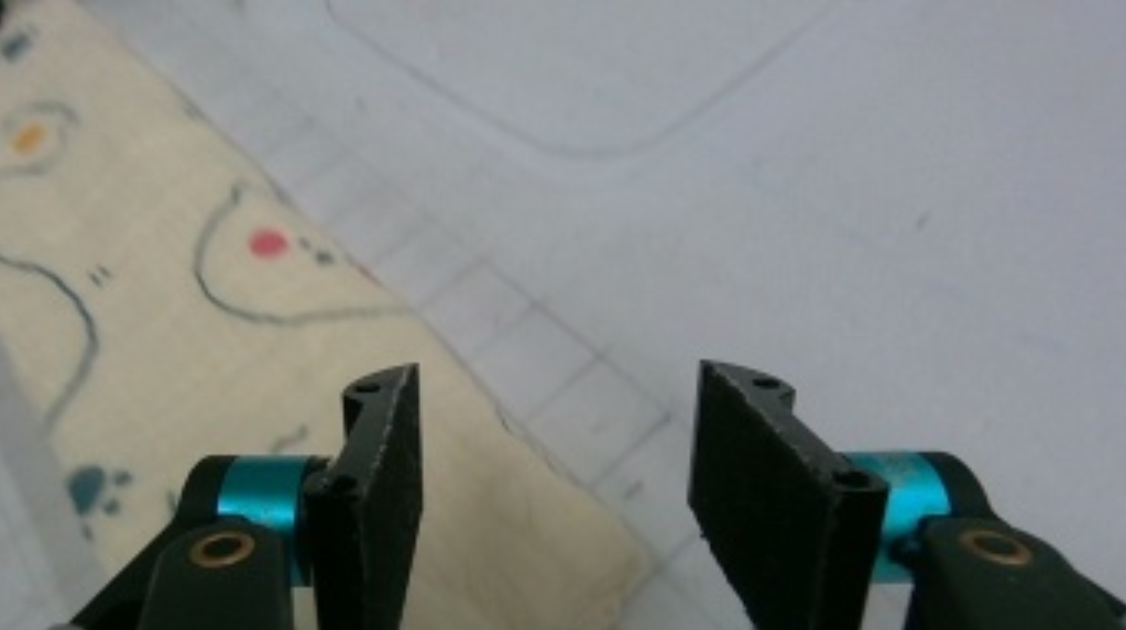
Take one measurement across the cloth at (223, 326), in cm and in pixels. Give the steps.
True size ≈ 7.5 cm
Edge pixels: (70, 477), (319, 232)
Apparent size = √((319 - 70)² + (477 - 232)²) = 349 px
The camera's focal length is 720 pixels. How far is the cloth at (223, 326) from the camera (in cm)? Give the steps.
Depth = focal length · true size / apparent size = 720 · 7.5 / 349 = 15.5 cm
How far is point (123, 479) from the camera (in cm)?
14.2
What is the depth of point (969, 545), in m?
0.066
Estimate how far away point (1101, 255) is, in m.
0.141
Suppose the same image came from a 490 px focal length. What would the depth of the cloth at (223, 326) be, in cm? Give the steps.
Depth = focal length · true size / apparent size = 490 · 7.5 / 349 = 10.5 cm
